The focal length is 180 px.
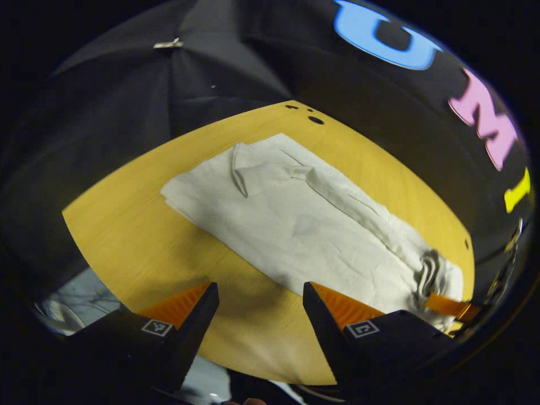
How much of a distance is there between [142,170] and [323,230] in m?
0.282

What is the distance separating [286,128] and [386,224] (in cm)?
34.3

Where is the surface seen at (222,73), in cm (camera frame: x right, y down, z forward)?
(-15.3, -49.5, 44.4)

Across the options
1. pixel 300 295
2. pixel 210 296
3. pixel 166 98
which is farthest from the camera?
pixel 166 98

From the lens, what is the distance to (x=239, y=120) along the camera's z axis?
1.309ft

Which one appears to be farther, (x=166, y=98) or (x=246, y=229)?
(x=166, y=98)

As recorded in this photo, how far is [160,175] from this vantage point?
222mm

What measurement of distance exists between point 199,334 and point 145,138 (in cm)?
62.8

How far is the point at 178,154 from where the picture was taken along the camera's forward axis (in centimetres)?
26.1

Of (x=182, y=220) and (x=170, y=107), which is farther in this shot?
(x=170, y=107)

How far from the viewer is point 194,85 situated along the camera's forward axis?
452 millimetres

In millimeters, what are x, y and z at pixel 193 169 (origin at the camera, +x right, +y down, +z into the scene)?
(-110, -55, 238)

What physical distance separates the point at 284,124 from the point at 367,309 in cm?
47.5

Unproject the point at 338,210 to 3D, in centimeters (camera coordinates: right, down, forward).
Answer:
(10.5, 1.3, 26.2)

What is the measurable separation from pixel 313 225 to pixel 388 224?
165mm

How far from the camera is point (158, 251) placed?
0.157m

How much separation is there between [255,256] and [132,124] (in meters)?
0.568

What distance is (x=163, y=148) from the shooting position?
0.264m

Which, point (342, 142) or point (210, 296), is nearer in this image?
point (210, 296)

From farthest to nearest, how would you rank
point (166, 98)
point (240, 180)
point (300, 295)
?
point (166, 98), point (240, 180), point (300, 295)

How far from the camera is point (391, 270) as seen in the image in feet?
0.685

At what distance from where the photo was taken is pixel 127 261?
13.8 centimetres

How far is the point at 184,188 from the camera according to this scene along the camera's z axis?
215 millimetres
